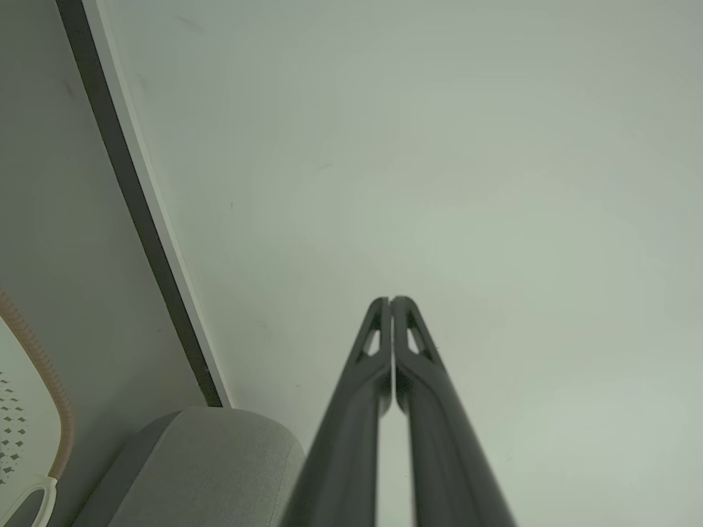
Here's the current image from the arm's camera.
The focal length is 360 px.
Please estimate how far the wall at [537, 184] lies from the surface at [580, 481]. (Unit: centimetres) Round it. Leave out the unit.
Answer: 99
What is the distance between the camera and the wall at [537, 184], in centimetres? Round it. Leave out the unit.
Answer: 59
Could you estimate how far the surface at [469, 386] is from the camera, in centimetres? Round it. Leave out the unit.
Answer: 85
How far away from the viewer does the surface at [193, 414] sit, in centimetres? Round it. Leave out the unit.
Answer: 69
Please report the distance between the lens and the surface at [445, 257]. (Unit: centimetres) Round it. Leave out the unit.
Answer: 68
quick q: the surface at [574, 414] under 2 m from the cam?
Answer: Yes
